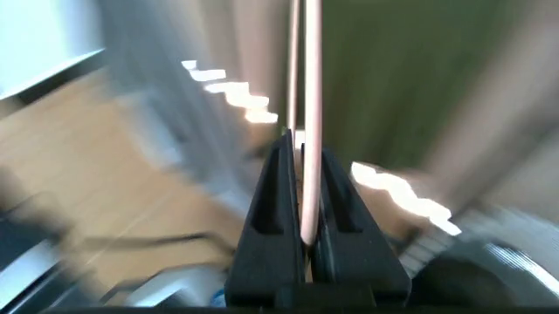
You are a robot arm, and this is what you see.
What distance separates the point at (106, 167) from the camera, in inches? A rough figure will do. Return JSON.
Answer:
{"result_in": 52}
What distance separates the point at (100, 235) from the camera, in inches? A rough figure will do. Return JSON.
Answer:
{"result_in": 46}
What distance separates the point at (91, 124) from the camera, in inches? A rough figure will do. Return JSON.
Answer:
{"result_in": 57}
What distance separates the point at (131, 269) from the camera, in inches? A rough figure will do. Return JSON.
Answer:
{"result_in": 43}
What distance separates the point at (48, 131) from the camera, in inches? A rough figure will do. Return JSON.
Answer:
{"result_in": 57}
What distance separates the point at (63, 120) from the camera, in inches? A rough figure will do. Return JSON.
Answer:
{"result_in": 58}
